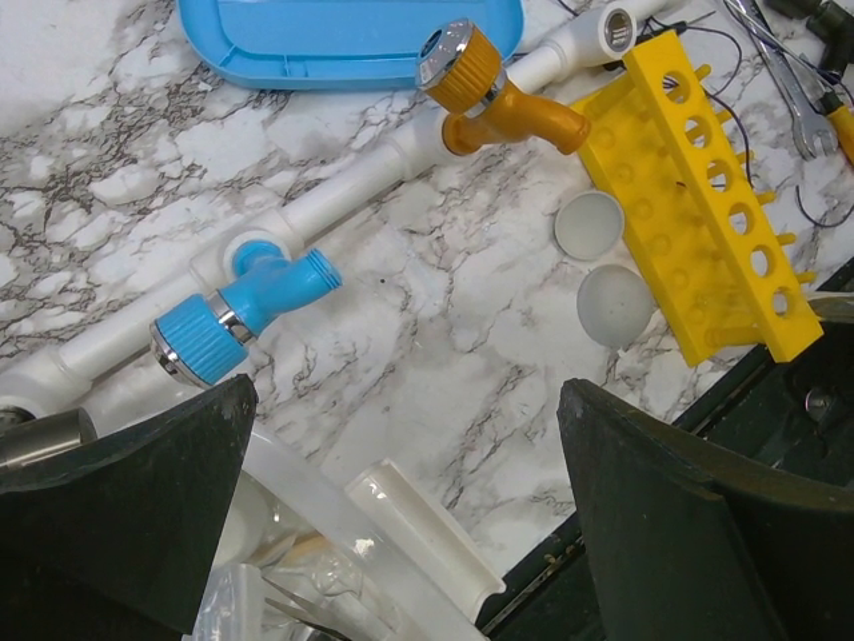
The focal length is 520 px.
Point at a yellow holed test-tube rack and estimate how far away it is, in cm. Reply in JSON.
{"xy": [657, 103], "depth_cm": 32.8}
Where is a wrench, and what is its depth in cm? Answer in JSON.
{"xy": [814, 134], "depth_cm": 48.2}
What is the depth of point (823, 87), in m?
0.48
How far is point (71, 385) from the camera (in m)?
0.29
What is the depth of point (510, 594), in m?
0.38
